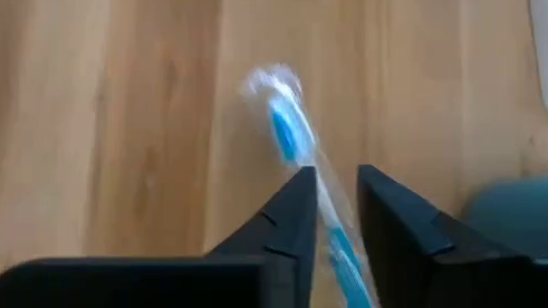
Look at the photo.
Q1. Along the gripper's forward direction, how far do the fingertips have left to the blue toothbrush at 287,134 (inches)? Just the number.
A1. 1.9

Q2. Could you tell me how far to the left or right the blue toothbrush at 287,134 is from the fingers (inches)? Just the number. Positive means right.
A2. -0.8

